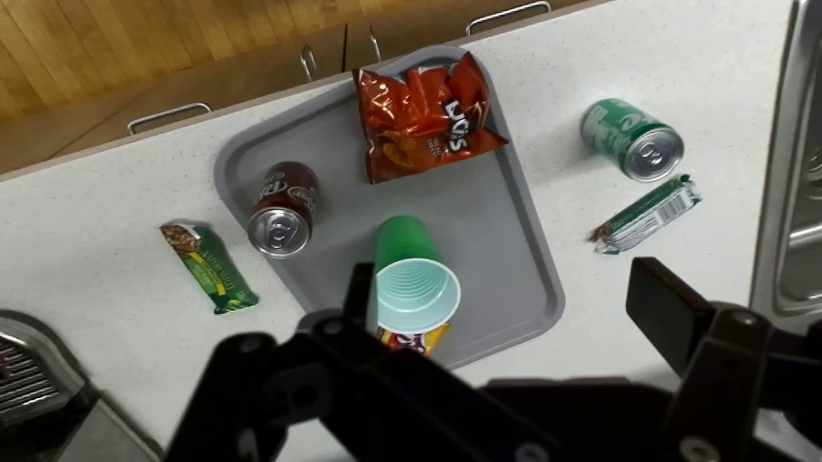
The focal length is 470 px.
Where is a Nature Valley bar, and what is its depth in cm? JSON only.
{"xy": [212, 266], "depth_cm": 52.3}
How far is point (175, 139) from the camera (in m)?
0.474
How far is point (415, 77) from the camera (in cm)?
43.2
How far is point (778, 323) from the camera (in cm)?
71.1
